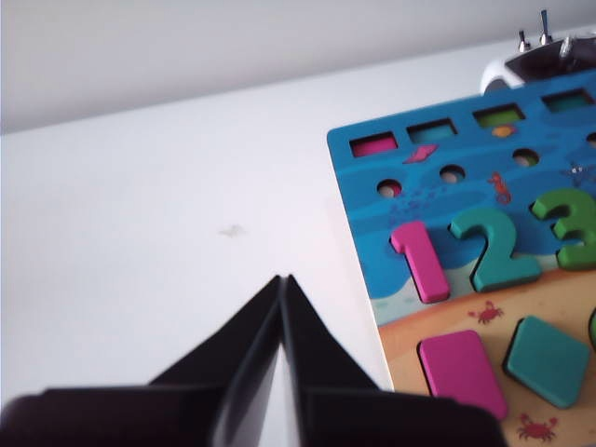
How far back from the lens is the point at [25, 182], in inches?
15.4 inches.
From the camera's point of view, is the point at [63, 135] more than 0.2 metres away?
Yep.
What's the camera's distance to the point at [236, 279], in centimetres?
27.4 centimetres.
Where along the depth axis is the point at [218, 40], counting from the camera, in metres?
0.424 metres.
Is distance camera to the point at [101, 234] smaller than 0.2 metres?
Nope.
